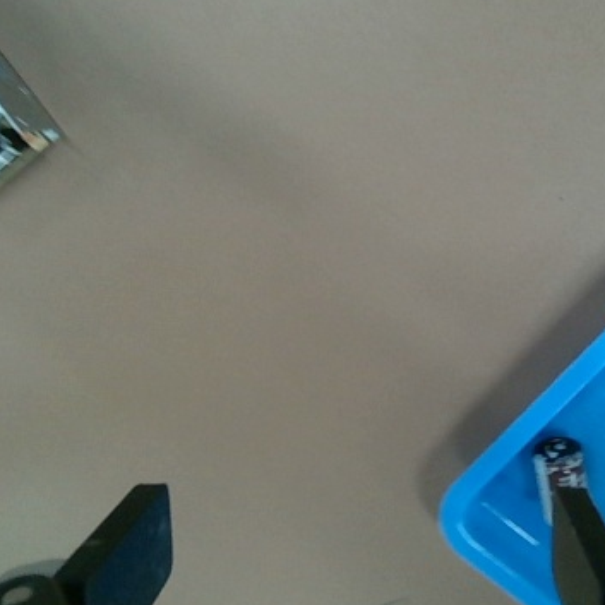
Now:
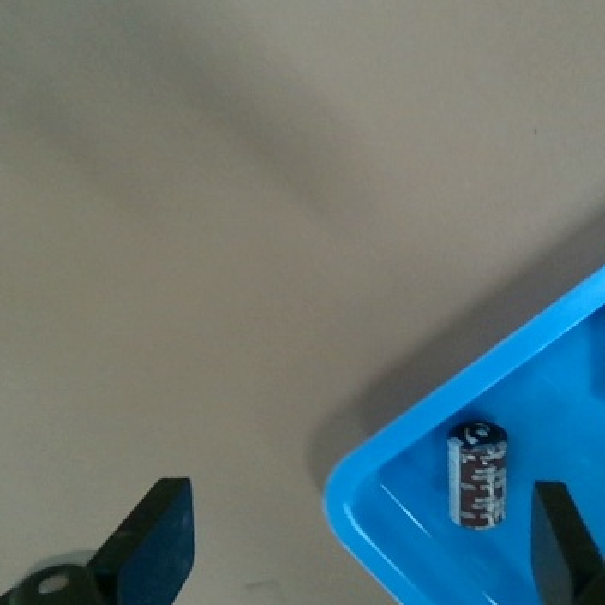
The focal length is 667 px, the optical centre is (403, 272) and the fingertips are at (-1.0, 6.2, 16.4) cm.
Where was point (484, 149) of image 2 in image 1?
[521, 219]
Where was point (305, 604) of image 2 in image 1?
out of view
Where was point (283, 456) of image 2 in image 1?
[397, 492]
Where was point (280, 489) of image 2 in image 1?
[399, 520]
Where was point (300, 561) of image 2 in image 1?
[425, 578]
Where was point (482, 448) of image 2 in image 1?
[562, 459]
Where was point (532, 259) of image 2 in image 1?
[576, 299]
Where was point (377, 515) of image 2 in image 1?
[486, 529]
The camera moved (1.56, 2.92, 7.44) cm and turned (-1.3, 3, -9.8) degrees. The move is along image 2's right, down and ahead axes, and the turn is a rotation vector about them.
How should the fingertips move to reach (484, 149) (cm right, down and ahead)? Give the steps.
Same point in image 1: (521, 219)
Lens distortion: small
Without the rotation = (521, 219) rotated by (1.3, -3, 9.8) degrees = (494, 222)
Parallax in y = 222 − 149 = 73 px
Pixels from centre = 222 − 272 = -50 px
Depth = (focal length × move down − pixels from centre × move ahead) ÷ parallax = (667 × 2.92 − (-50) × 7.44) ÷ 73 = (1947.64 − (-372)) ÷ 73 = 2319.64 ÷ 73 = 31.8 cm
Right of the camera = (x − centre x) × depth ÷ focal length = (484 − 403) × 31.8 ÷ 667 = 3.9 cm
Down from the camera = (y − centre y) × depth ÷ focal length = (149 − 272) × 31.8 ÷ 667 = -5.9 cm
From the fingertips = (right, down, depth) − fingertips = (3.9, -5.9, 31.8) − (-1.0, 6.2, 16.4) = (4.9, -12.1, 15.4) cm
If I closed now, would that point be between the fingertips? no
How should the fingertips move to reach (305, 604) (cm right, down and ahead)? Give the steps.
Same point in image 1: out of view, so can't triangulate
Depth by eye ≈ 38.8 cm
Right of the camera ≈ -5.7 cm
Down from the camera ≈ 19.5 cm
From the fingertips = (right, down, depth) − fingertips = (-5.7, 19.5, 38.8) − (-1.0, 6.2, 16.4) = (-4.7, 13.3, 22.4) cm
If I closed now, would that point be between the fingertips? no
